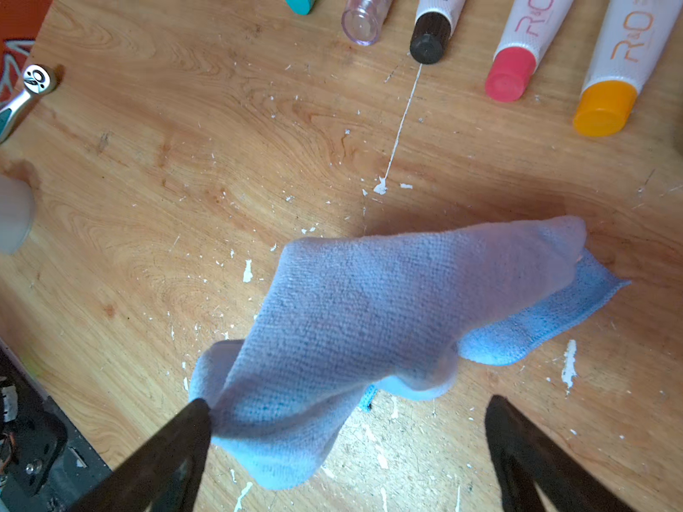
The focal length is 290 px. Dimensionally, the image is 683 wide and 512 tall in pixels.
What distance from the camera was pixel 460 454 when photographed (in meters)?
0.20

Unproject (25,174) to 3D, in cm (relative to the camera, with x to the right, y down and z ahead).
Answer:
(-42.1, -10.2, 39.1)

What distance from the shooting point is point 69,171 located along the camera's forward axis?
363 millimetres

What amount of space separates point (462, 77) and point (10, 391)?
1.810 ft

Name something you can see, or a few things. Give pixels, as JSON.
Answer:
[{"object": "cloth", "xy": [369, 319]}]

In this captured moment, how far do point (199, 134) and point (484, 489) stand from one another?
1.239ft

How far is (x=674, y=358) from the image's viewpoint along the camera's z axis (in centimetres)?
16.9

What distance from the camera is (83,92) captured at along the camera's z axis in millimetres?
372

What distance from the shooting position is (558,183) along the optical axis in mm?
198

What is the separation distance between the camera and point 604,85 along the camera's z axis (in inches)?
6.84

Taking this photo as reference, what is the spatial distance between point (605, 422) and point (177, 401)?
1.101 ft

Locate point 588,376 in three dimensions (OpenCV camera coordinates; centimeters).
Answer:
(15.9, 7.2, 18.2)

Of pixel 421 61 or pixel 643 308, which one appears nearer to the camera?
pixel 643 308

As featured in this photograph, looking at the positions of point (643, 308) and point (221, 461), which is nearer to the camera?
point (643, 308)

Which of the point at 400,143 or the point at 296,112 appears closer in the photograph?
the point at 400,143

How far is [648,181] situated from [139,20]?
53.2 centimetres

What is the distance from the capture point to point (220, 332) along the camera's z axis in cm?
27.0

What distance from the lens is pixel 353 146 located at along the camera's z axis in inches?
9.77
